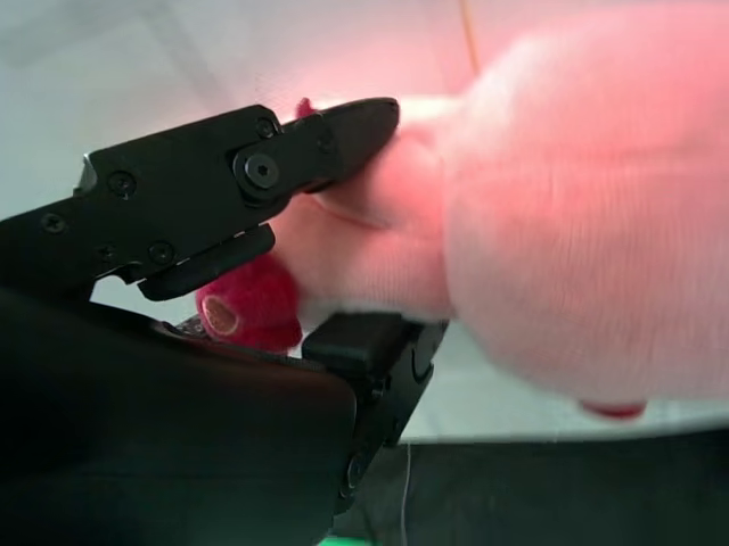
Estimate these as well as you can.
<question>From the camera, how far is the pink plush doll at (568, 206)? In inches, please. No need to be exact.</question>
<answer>3</answer>
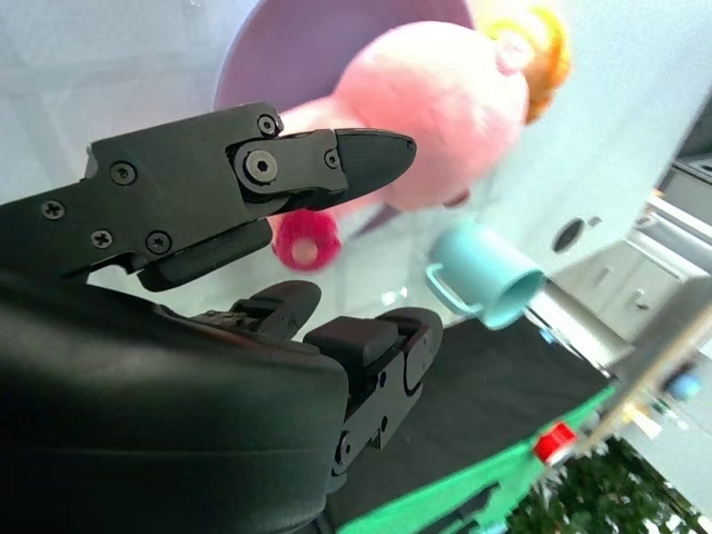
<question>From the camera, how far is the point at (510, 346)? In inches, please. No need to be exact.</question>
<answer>40</answer>
